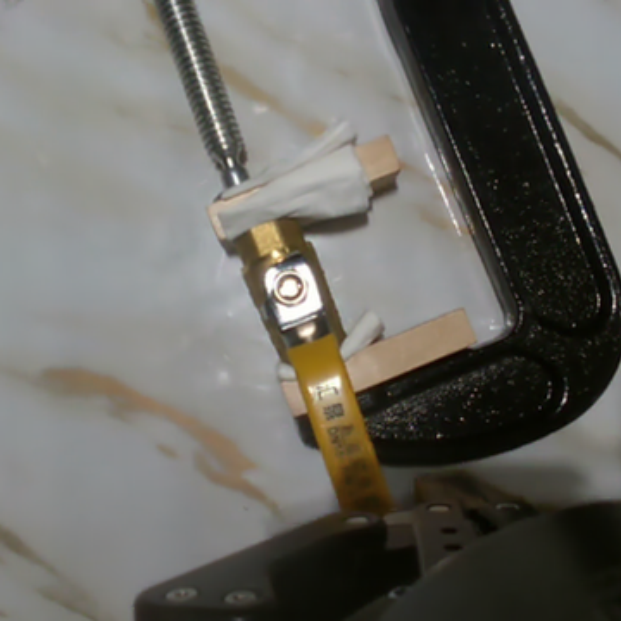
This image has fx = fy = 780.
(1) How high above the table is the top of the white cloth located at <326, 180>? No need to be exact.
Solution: About 3 cm.
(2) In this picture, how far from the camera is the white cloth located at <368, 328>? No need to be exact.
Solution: About 29 cm.
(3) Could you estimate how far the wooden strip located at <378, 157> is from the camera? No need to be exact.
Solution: About 30 cm.
